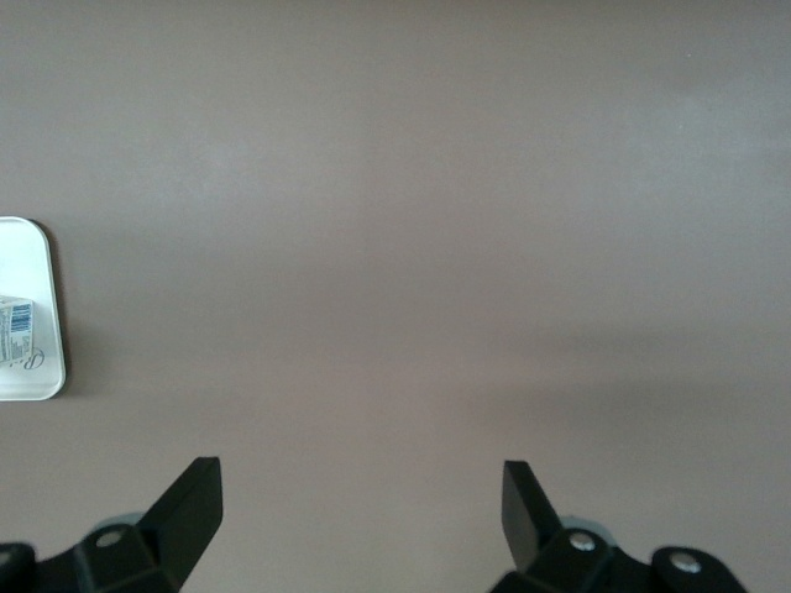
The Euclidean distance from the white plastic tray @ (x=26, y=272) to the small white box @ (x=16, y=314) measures 5.0 cm.
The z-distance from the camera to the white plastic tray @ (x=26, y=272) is 55.8 cm.
